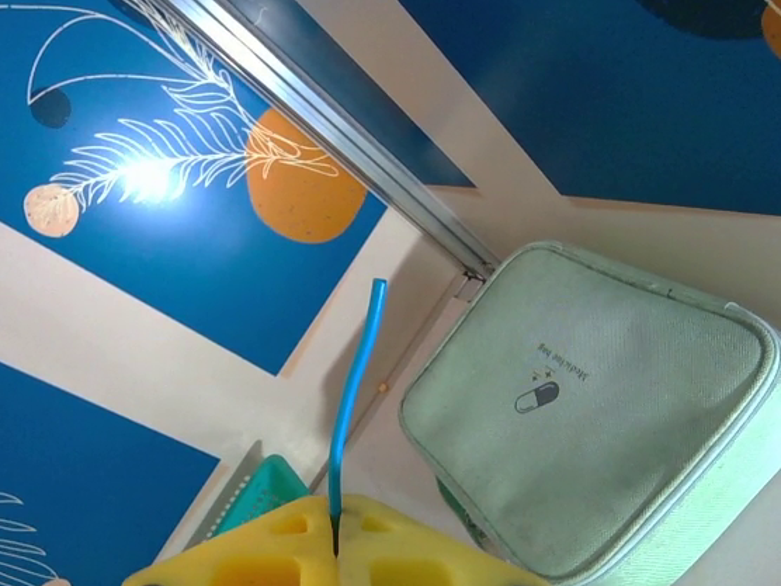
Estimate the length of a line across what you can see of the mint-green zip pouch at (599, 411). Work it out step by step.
Real size ≈ 25.7 cm
Endpoints: (467, 312), (736, 515)
Size in pixels = √((736 - 467)² + (515 - 312)²) = 337 px
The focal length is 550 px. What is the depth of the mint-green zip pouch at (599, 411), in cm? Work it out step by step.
Distance from the camera = focal length × real size / size in pixels = 550 × 25.7 / 337 = 41.9 cm
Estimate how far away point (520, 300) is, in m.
0.49
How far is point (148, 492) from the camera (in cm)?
65.8
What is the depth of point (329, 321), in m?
0.70
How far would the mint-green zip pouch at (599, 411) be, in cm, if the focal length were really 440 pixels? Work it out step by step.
Distance from the camera = focal length × real size / size in pixels = 440 × 25.7 / 337 = 33.6 cm
